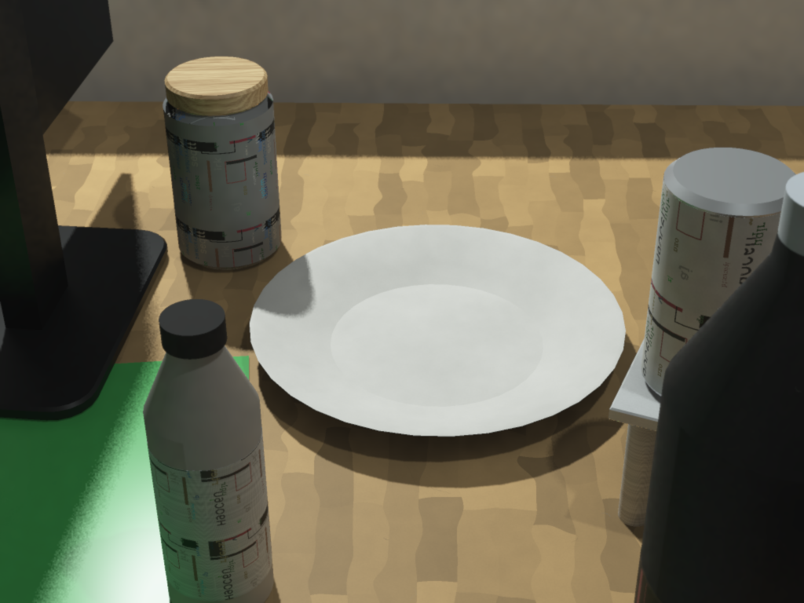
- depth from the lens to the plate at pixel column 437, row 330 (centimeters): 88.2
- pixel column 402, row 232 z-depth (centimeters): 95.6
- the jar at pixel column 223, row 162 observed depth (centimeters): 90.0
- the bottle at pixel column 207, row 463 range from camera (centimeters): 61.2
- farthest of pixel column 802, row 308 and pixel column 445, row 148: pixel column 445, row 148
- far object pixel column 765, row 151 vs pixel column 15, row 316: pixel column 765, row 151
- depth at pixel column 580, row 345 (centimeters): 85.1
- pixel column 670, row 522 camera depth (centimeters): 45.2
